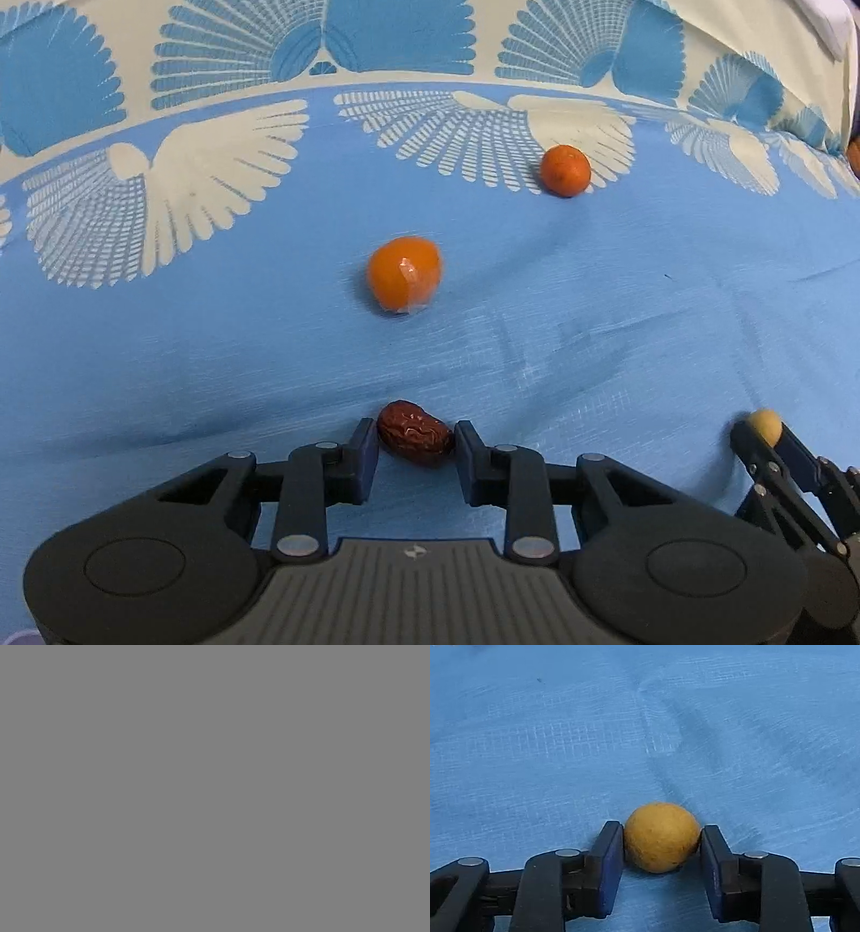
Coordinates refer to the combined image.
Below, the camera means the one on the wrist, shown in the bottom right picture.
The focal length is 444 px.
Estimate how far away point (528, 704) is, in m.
0.23
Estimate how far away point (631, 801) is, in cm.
18.2
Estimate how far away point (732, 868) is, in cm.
10.4
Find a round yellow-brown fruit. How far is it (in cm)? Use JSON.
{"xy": [661, 838], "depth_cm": 13.5}
